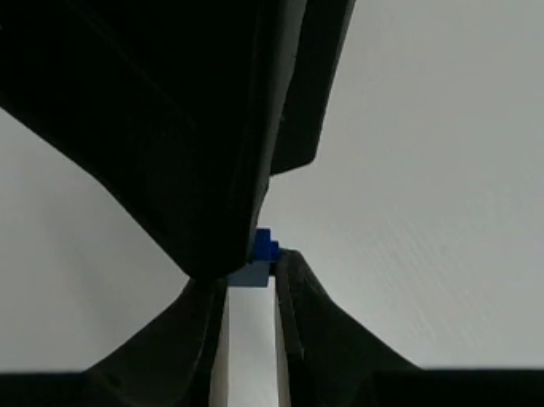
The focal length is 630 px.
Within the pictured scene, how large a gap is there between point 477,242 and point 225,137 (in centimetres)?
26.4

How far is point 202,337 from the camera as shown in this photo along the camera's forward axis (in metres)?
0.09

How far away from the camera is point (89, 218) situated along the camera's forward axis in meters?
0.31

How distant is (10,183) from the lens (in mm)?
314

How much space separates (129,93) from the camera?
90mm

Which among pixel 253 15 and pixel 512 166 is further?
pixel 512 166

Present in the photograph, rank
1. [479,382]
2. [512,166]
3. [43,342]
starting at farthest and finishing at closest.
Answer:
1. [512,166]
2. [43,342]
3. [479,382]

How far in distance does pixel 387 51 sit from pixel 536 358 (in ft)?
0.58

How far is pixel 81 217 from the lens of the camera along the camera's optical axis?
314 mm

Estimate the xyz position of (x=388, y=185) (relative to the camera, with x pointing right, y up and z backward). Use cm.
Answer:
(6.1, 1.0, -32.7)

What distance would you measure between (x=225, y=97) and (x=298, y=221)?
237 mm

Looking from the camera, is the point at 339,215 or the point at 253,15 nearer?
the point at 253,15

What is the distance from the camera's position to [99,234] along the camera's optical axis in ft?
1.03

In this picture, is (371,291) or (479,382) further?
(371,291)

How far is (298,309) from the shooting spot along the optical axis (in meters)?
0.10

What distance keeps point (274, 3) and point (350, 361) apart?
0.05 meters

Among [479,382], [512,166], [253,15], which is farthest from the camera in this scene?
[512,166]

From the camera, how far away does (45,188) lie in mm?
314

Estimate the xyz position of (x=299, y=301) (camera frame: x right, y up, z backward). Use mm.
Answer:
(5, -17, -109)

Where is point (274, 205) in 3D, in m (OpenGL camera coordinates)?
(0.001, -0.001, -0.321)

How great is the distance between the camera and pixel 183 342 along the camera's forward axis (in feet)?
0.30

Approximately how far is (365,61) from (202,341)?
10.47 inches

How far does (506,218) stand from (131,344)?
0.28 m
